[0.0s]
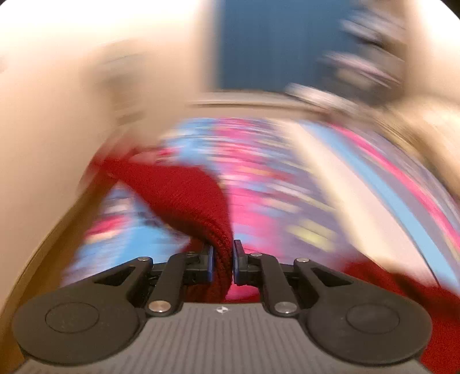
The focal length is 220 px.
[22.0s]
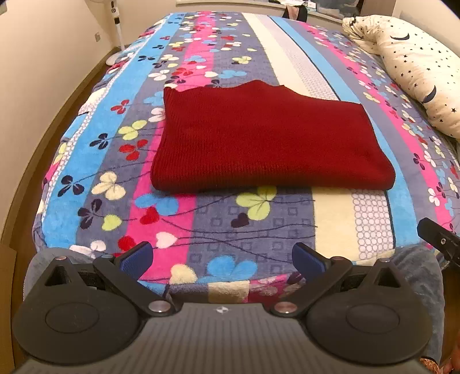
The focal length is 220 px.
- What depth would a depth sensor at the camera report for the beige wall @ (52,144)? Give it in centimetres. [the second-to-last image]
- Close to 100.4 cm.
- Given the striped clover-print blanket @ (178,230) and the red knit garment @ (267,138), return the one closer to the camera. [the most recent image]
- The striped clover-print blanket is nearer the lens.
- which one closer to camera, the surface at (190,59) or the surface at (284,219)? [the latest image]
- That's the surface at (284,219).
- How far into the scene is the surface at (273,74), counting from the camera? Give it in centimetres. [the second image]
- Around 62.1 cm.
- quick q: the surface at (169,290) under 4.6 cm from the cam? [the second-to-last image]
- No.
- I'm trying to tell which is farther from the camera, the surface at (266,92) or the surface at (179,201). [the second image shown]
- the surface at (266,92)
